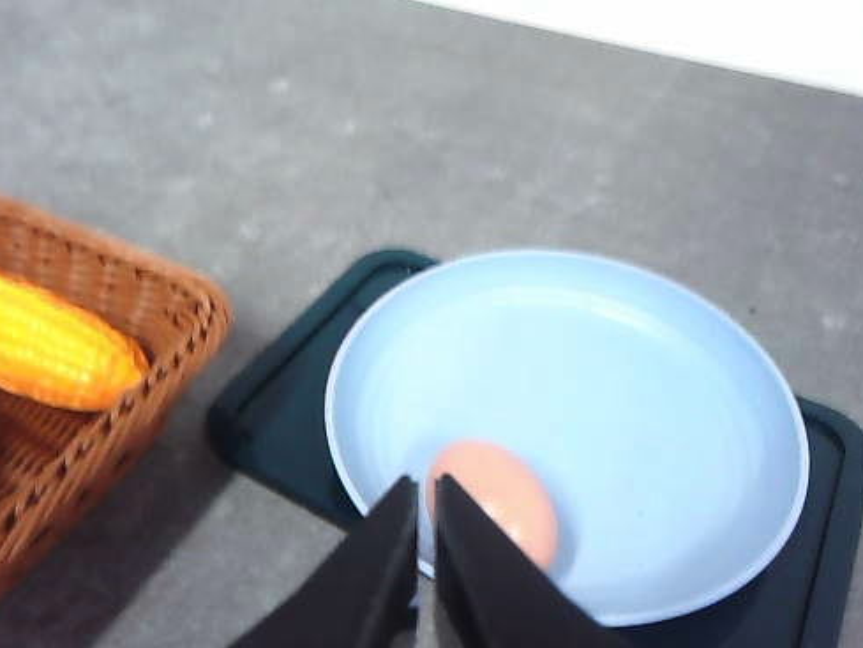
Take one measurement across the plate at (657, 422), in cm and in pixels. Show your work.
Real size ≈ 19.6 cm
Edges: (356, 323), (794, 523)
Apparent size = sqrt((794 - 356)^2 + (523 - 323)^2) = 482 px
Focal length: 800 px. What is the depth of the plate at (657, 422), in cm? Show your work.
Depth = focal length * real size / apparent size = 800 * 19.6 / 482 = 32.5 cm
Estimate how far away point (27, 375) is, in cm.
33.2
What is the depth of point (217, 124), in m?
0.56
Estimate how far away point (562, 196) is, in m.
0.51
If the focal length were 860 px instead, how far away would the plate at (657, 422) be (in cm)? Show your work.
Depth = focal length * real size / apparent size = 860 * 19.6 / 482 = 35.0 cm
